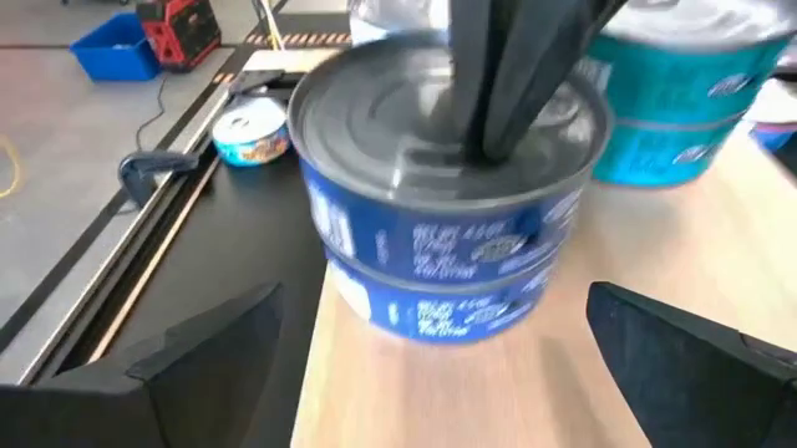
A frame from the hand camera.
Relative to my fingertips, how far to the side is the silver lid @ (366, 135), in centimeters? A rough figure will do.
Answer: left: 2
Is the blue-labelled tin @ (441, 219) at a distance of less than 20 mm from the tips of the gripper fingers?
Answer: Nope
